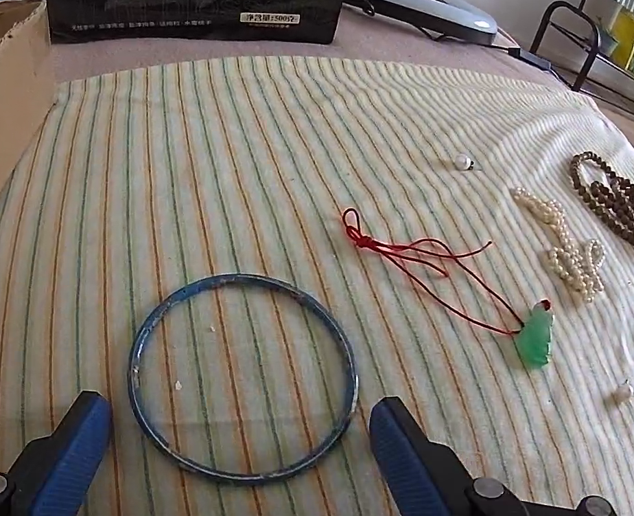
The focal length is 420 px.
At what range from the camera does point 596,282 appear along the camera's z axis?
194 millimetres

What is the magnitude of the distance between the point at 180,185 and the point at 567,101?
0.43 m

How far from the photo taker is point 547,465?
0.13 meters

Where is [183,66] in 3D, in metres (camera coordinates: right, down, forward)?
(-0.077, -0.120, 0.234)

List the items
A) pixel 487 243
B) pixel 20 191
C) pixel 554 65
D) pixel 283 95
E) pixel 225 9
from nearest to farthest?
pixel 20 191
pixel 487 243
pixel 283 95
pixel 225 9
pixel 554 65

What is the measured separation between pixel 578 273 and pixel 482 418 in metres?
0.11

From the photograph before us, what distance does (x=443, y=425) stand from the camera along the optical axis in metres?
0.13

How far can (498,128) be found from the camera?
10.83 inches

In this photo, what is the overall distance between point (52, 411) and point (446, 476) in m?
0.11

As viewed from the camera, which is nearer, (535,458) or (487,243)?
(535,458)

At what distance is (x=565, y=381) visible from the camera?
15.3cm

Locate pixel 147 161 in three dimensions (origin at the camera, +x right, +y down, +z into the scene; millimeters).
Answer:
(-74, -45, 176)

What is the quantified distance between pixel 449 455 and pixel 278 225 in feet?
0.36

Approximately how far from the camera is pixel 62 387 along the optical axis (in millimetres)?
105

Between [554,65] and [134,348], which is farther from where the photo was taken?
[554,65]

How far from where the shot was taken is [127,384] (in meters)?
0.11

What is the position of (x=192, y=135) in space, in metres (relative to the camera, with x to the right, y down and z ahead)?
(-0.059, -0.061, 0.194)

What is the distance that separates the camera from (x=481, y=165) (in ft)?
0.77

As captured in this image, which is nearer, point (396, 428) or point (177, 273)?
point (396, 428)

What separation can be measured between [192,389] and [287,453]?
3.4cm

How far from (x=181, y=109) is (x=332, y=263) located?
121mm

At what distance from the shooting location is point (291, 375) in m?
0.13

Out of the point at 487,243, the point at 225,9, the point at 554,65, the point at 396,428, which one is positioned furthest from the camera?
the point at 554,65
